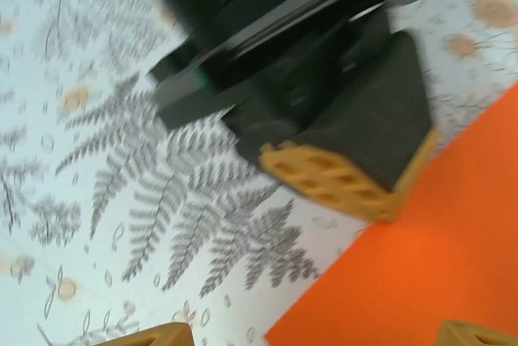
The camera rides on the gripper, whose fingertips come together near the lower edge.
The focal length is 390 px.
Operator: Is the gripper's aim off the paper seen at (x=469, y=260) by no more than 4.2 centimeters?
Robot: no
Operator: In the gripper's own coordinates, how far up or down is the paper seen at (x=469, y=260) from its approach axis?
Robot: down by 2.5 centimeters
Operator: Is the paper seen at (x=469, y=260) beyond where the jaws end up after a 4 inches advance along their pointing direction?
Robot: no
